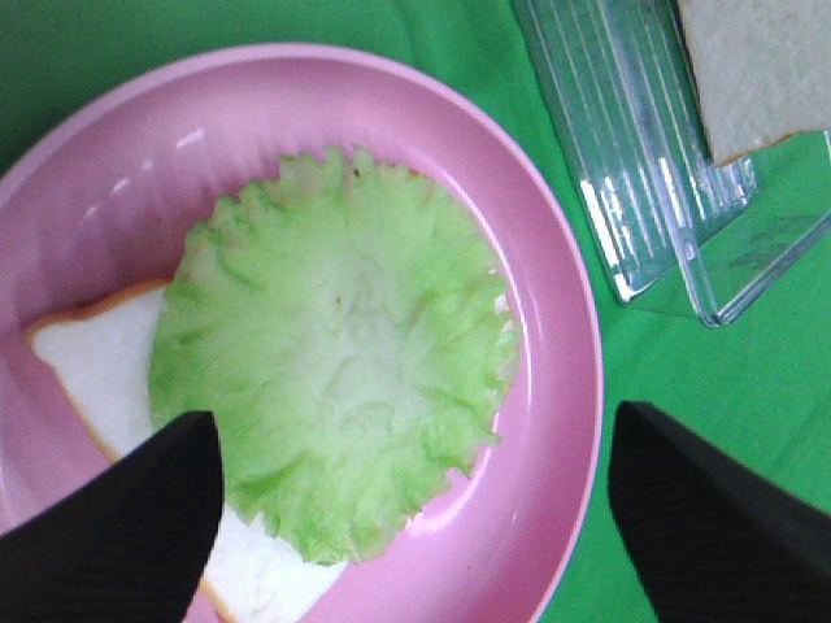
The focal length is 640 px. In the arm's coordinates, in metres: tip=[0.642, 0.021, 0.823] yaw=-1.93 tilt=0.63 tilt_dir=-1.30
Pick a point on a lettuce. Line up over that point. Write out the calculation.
Lettuce: at (330, 403)
Going straight down, the gripper lands at: (286, 394)
Gap right in the image ≈ 0.013 m
Gap up in the image ≈ -0.004 m
Image right, in the arm's axes = (cos(yaw), sin(yaw)) = (cos(-1.93), sin(-1.93)) = (-0.352, -0.936)
Image up, in the arm's axes = (-sin(yaw), cos(yaw)) = (0.936, -0.352)
Move = gap right * image right + gap up * image up = 0.013 * (-0.352, -0.936) + (-0.004) * (0.936, -0.352) = (-0.008, -0.011) m
Goal = tip + move = (0.642, 0.021) + (-0.008, -0.011) = (0.634, 0.010) m
Length of the move = sqrt((-0.008)^2 + (-0.011)^2) = 0.014 m
Lined up before moving (within 0.02 m)? 0.014 < 0.02, so yes
